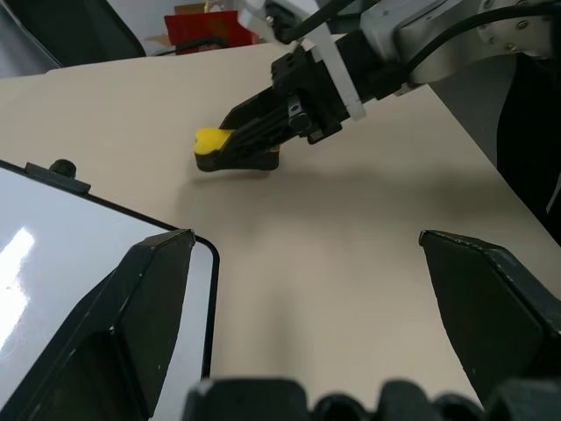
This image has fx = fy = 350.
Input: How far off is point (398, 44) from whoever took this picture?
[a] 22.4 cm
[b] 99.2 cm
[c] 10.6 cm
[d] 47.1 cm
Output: a
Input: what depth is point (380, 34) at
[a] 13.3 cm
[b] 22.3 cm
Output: b
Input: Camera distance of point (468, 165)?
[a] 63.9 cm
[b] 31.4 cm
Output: b
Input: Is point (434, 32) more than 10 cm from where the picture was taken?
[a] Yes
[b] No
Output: a
